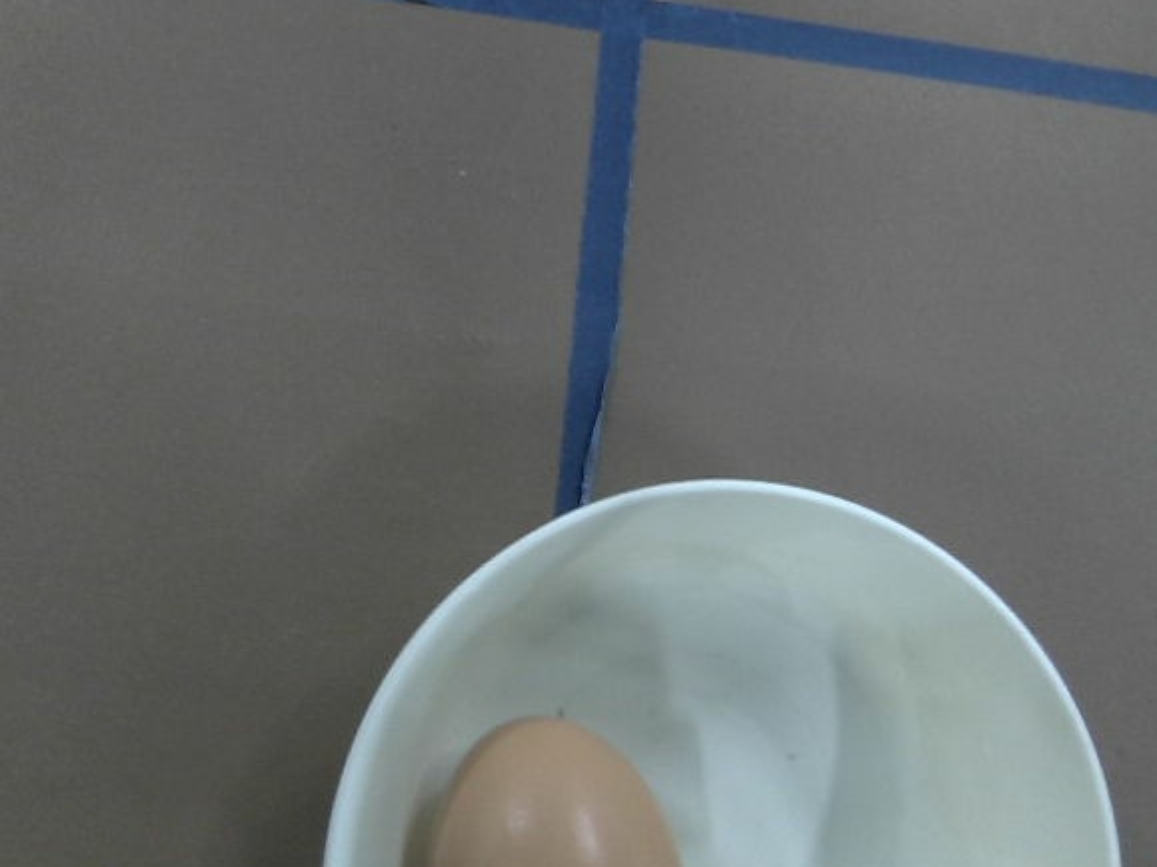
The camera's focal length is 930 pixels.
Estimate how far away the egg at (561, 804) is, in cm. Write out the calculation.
Real size ≈ 3.8 cm
Edge pixels: (444, 804), (656, 804)
Apparent size = 656 - 444 = 212 px
Depth = focal length · real size / apparent size = 930 · 3.8 / 212 = 16.7 cm
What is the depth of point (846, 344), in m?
0.209
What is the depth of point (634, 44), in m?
0.216
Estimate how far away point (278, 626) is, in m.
0.186
